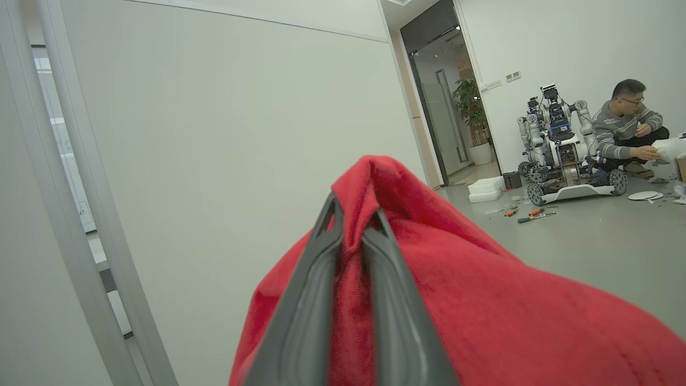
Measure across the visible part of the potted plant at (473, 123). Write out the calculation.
True size ~ 152.7 cm
Edge pixels: (462, 78), (484, 163)
Apparent size = sqrt((484 - 462)**2 + (163 - 78)**2) = 88 px
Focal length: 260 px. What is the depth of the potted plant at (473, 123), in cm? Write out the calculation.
Depth = focal length * true size / apparent size = 260 * 152.7 / 88 = 451.2 cm
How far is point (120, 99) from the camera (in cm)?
46.2
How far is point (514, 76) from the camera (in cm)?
328.3
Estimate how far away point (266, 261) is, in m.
0.59
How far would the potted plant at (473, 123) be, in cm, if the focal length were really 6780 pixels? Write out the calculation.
Depth = focal length * true size / apparent size = 6780 * 152.7 / 88 = 11764.8 cm
